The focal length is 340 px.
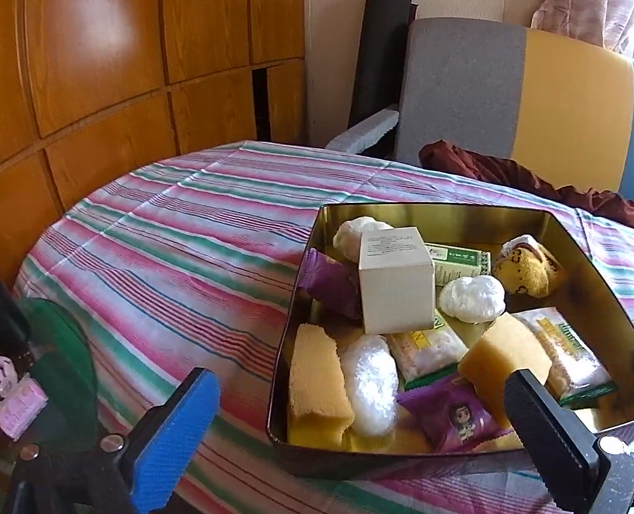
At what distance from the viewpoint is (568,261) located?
0.285 metres

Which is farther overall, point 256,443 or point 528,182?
point 528,182

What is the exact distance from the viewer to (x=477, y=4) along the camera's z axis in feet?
2.876

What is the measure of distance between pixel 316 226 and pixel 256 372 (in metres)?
0.153

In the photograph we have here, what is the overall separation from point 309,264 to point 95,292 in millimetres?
263

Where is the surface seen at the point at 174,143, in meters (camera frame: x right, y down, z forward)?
(-0.401, -0.311, 0.849)

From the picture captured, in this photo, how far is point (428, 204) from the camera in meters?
0.355

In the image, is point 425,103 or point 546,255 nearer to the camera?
point 546,255

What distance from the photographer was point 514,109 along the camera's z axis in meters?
0.814

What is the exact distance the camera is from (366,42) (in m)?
1.019

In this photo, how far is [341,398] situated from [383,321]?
72 millimetres

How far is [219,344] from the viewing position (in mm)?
279

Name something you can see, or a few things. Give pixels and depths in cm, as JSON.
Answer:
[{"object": "gold tin", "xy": [587, 294], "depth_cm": 24.9}]

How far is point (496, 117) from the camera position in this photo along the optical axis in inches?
33.53

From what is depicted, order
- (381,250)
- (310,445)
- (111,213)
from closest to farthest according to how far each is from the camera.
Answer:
(310,445) < (381,250) < (111,213)

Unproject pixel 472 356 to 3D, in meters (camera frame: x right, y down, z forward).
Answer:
(0.092, 0.060, 0.183)

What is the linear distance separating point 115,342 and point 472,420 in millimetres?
306

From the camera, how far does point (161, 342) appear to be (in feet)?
0.922
